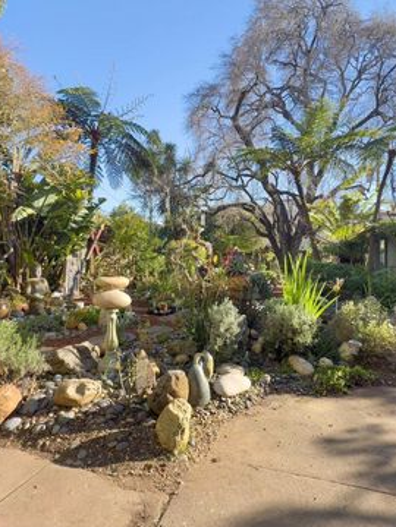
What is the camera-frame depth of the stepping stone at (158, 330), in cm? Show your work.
Opposite edges: (147, 333), (172, 328)
Physical size across the line of sight ≈ 34.7 cm
Apparent size = sqrt((172 - 147)^2 + (333 - 328)^2) = 25 px
Focal length ≈ 360 px
Distance = focal length * physical size / apparent size = 360 * 34.7 / 25 = 499.7 cm
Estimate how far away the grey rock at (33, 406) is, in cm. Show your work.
Opposite edges: (19, 413), (47, 396)
Physical size across the line of sight ≈ 25.8 cm
Apparent size = sqrt((47 - 19)^2 + (413 - 396)^2) = 33 px
Distance = focal length * physical size / apparent size = 360 * 25.8 / 33 = 281.5 cm
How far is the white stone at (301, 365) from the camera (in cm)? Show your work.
Opposite edges: (288, 357), (313, 373)
Physical size across the line of sight ≈ 30.2 cm
Apparent size = sqrt((313 - 288)^2 + (373 - 357)^2) = 30 px
Distance = focal length * physical size / apparent size = 360 * 30.2 / 30 = 362.4 cm
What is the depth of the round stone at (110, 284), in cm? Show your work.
Opposite edges: (95, 283), (130, 282)
Physical size across the line of sight ≈ 41.1 cm
Apparent size = sqrt((130 - 95)^2 + (283 - 282)^2) = 35 px
Distance = focal length * physical size / apparent size = 360 * 41.1 / 35 = 422.7 cm
